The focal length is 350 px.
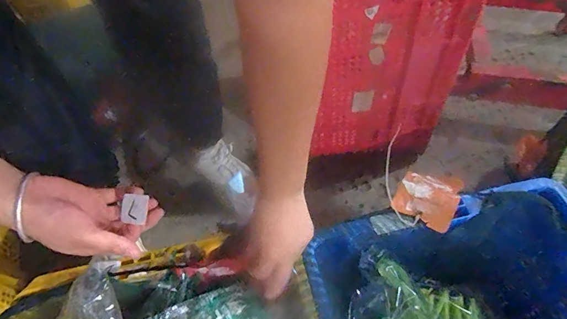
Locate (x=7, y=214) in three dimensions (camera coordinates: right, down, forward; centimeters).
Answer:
(-23.2, 4.6, 29.6)

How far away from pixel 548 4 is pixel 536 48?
0.432 ft

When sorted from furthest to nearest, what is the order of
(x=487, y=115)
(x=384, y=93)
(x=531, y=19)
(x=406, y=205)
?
(x=531, y=19)
(x=487, y=115)
(x=384, y=93)
(x=406, y=205)

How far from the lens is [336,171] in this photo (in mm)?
882

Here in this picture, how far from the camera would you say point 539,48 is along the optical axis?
110.4 cm

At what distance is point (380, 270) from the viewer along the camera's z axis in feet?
1.585

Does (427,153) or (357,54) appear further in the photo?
(427,153)

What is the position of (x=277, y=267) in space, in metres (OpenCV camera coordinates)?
(-0.007, 0.118, 0.386)

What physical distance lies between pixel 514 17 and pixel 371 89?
0.834 m

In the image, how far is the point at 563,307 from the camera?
1.675ft

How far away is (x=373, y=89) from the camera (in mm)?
690

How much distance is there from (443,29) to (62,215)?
1.953ft

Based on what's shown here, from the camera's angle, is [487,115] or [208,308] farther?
[487,115]

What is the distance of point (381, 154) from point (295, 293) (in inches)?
19.42

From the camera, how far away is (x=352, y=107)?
0.734 m

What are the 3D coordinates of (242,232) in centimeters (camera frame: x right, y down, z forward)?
(-5.4, 9.7, 46.7)

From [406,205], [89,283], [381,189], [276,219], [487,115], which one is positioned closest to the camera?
[276,219]

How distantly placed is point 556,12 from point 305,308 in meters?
1.147

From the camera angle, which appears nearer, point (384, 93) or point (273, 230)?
point (273, 230)

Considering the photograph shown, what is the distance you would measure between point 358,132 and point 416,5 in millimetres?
318

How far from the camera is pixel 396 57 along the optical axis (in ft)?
2.053

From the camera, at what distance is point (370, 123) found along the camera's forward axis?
2.551 feet

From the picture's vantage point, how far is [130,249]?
0.338 m
